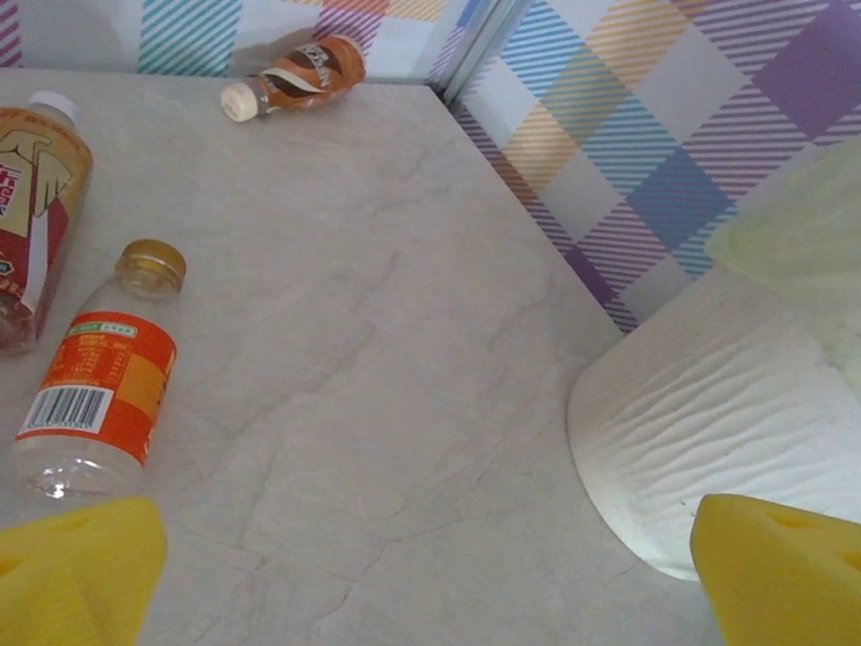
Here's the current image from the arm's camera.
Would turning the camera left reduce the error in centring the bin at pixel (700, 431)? no
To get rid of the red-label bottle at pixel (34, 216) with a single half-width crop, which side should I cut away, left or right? left
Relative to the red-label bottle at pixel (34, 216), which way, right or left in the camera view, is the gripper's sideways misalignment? right
